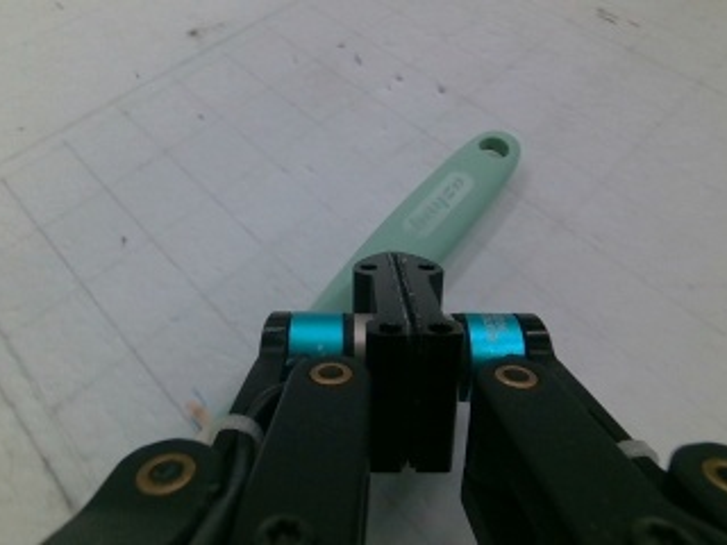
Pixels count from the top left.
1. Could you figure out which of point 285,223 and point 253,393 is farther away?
point 285,223
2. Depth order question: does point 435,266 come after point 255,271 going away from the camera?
no
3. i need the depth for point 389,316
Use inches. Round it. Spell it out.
three inches
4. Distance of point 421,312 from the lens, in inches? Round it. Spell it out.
three inches
